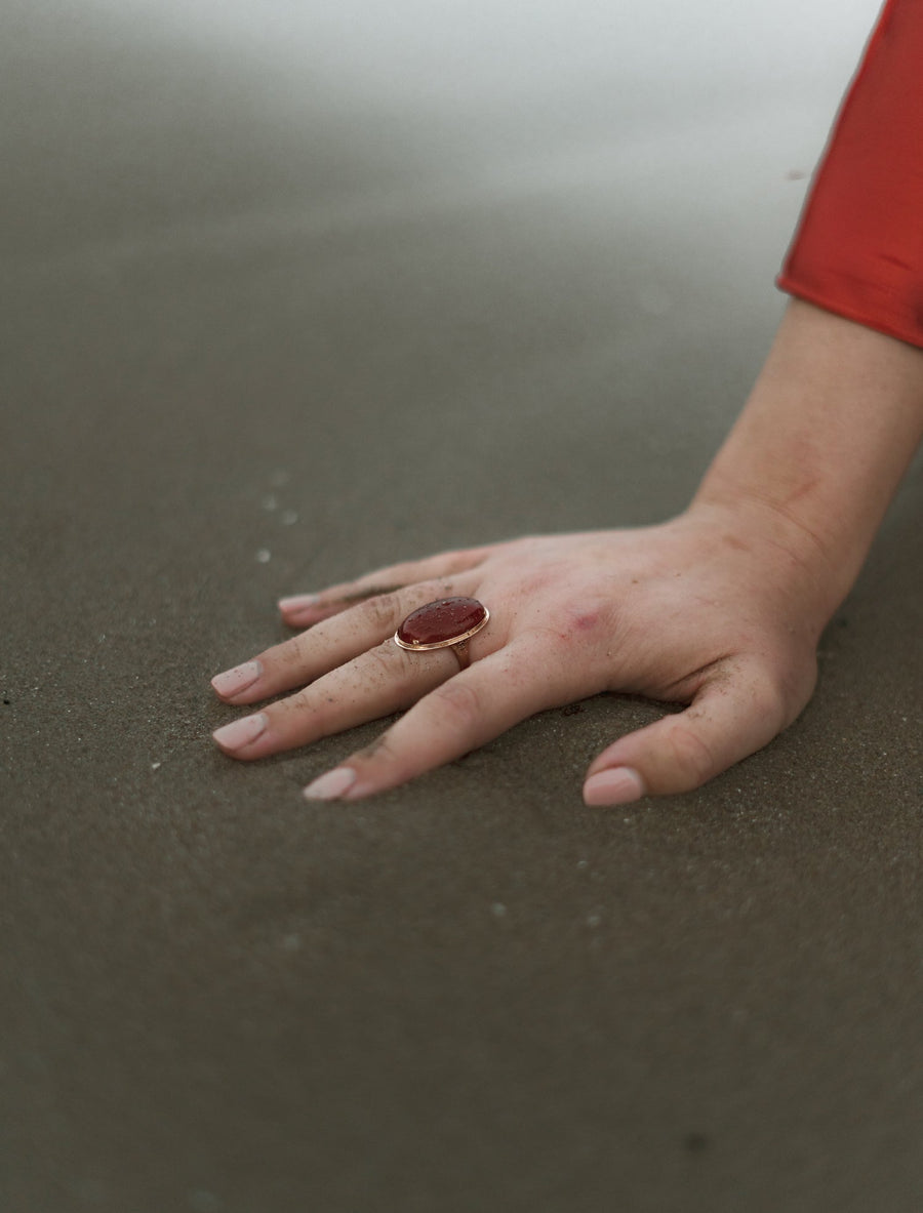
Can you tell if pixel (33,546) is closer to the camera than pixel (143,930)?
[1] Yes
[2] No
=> 2
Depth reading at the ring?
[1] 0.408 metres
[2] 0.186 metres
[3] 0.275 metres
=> 1
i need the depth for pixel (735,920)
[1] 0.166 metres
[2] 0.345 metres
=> 2
